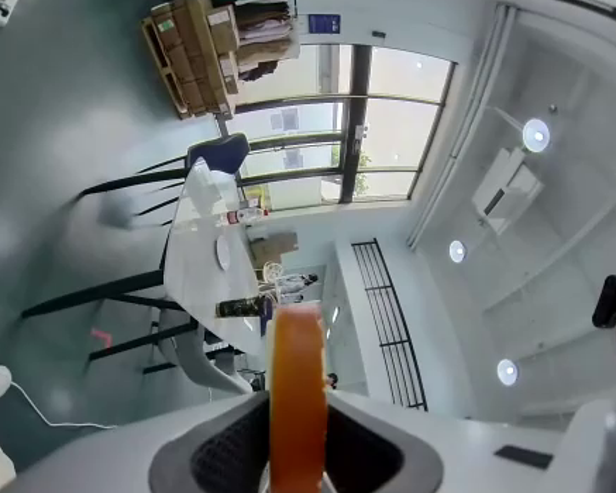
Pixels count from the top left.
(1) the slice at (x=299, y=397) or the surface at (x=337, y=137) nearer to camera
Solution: Out of the slice at (x=299, y=397) and the surface at (x=337, y=137), closest to the camera is the slice at (x=299, y=397).
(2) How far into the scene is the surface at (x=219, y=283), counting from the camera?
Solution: The distance from the camera to the surface at (x=219, y=283) is 0.82 m.
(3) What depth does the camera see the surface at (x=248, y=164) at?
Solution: The surface at (x=248, y=164) is at a depth of 4.11 m.
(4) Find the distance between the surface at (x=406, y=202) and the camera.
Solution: The camera is separated from the surface at (x=406, y=202) by 4.92 m.
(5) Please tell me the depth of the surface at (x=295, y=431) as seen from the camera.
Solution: Relative to the camera, the surface at (x=295, y=431) sits at a depth of 0.06 m.
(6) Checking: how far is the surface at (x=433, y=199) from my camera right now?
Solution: The photo places the surface at (x=433, y=199) at a depth of 4.61 m.
